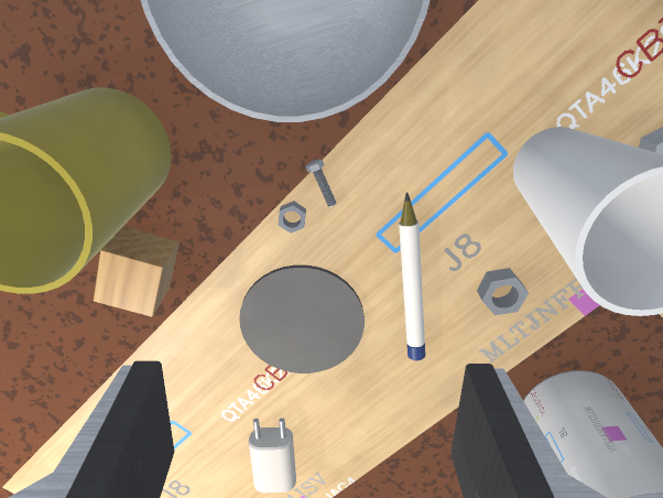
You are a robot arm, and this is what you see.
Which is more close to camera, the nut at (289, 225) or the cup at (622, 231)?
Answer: The nearer one is the cup.
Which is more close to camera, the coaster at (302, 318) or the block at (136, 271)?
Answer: The nearer one is the block.
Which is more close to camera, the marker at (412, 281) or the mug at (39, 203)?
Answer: The nearer one is the mug.
